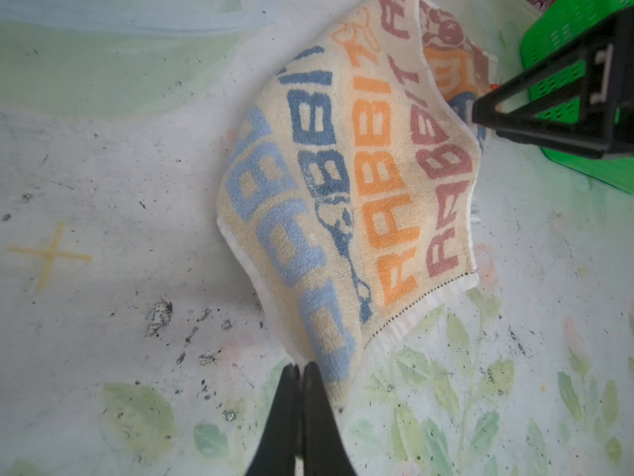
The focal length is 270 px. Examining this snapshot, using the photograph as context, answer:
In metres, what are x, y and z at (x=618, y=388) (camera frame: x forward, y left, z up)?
(0.352, -0.362, -0.168)

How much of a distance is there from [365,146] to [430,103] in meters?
0.098

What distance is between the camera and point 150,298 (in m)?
0.143

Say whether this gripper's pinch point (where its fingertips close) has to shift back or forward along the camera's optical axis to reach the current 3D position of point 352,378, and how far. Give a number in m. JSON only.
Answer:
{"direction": "forward", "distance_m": 0.026}

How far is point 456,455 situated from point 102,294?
0.890 ft

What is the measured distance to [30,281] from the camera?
0.121m

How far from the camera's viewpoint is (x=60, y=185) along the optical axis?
0.433 ft

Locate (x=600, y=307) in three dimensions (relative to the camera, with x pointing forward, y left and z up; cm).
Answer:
(36.9, -36.1, -8.3)

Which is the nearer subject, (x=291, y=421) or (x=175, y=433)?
(x=291, y=421)

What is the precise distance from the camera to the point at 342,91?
200 mm

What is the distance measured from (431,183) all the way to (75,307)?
249 mm

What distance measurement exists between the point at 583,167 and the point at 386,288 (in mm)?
389

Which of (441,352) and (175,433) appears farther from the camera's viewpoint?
(441,352)

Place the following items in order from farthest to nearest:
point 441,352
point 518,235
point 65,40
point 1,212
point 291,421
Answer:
point 518,235, point 441,352, point 65,40, point 1,212, point 291,421

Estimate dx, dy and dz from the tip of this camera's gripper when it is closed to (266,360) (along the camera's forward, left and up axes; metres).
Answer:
(0.071, 0.025, -0.023)

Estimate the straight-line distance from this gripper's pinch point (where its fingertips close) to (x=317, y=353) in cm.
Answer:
2.7

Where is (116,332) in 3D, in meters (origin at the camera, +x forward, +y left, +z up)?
(0.134, 0.104, -0.046)

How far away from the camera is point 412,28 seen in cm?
27.4

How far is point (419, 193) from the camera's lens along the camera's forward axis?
22.0cm

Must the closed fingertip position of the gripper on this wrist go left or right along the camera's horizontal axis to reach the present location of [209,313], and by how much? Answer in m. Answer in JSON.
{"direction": "left", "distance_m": 0.058}

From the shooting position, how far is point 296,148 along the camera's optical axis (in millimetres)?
169

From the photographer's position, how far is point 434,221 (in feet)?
0.738

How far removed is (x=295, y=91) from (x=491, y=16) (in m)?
0.393

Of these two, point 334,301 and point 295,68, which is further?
point 295,68

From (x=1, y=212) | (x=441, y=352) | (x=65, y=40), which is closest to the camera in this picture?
(x=1, y=212)

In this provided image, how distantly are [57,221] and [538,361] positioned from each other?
1.352ft

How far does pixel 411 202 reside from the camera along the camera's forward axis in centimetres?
21.5
